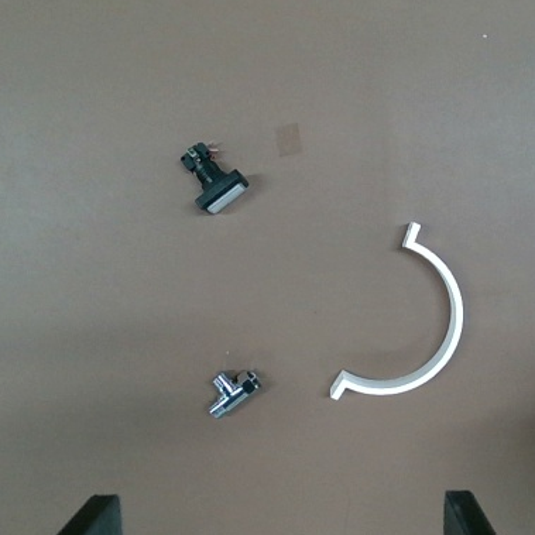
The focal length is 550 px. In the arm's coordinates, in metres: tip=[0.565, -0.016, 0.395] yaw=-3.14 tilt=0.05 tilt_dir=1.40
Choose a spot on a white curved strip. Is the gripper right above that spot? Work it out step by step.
White curved strip: pixel (377, 387)
Where the gripper would land: (314, 305)
Error right in the image ≈ 0.063 m
Error up in the image ≈ -0.083 m
Image right, in the arm's axes = (cos(yaw), sin(yaw)) = (cos(-3.14), sin(-3.14)) = (-1.000, -0.002)
Image up, in the arm's axes = (-sin(yaw), cos(yaw)) = (0.002, -1.000)
Move = error right · image right + error up · image up = 0.063 · (-1.000, -0.002) + (-0.083) · (0.002, -1.000) = (-0.063, 0.083) m
Target = tip + move = (0.565, -0.016) + (-0.063, 0.083) = (0.502, 0.067) m
Distance to move = √((-0.063)² + 0.083²) = 0.104 m
Lined up (within 0.02 m)? 0.104 ≥ 0.02, so no
